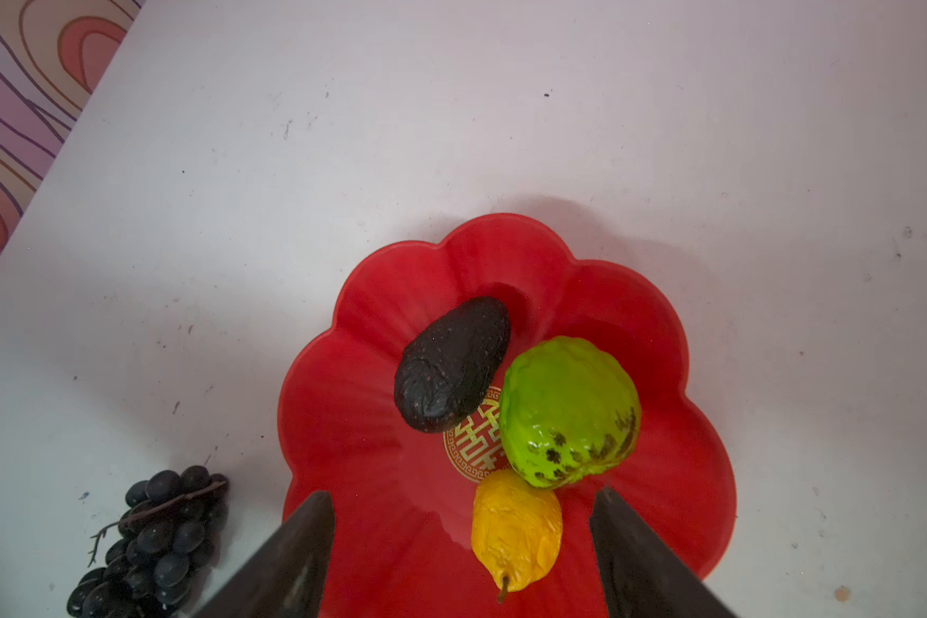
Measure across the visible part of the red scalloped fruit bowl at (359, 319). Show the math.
Real span ≈ 24.7 cm
Edge pixels: (278, 419), (707, 419)
Span in pixels = 707 - 278 = 429 px
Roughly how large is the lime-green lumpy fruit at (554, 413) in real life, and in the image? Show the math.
Real span ≈ 7.2 cm
Edge pixels: (500, 432), (635, 385)
Span in pixels = √((635 - 500)² + (432 - 385)²) = 143 px
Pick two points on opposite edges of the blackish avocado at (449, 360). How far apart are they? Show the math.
Real span ≈ 5.4 cm
Edge pixels: (412, 341), (491, 382)
Span in pixels = √((491 - 412)² + (382 - 341)²) = 89 px
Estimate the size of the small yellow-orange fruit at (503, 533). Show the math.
Real span ≈ 5.3 cm
Edge pixels: (473, 550), (560, 503)
Span in pixels = √((560 - 473)² + (550 - 503)²) = 99 px
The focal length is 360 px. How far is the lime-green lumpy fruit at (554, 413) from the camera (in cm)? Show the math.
Depth = focal length · real span / span in pixels = 360 · 7.2 / 143 = 18.1 cm
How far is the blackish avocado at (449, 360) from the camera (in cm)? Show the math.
Depth = focal length · real span / span in pixels = 360 · 5.4 / 89 = 21.8 cm
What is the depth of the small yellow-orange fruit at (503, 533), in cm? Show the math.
Depth = focal length · real span / span in pixels = 360 · 5.3 / 99 = 19.3 cm
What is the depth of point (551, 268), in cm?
22.5
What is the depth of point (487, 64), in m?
0.321
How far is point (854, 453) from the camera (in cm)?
20.2
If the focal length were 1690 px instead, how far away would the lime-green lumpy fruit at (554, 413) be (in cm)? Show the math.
Depth = focal length · real span / span in pixels = 1690 · 7.2 / 143 = 85.1 cm
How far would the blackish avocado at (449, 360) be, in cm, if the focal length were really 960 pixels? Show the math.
Depth = focal length · real span / span in pixels = 960 · 5.4 / 89 = 58.2 cm
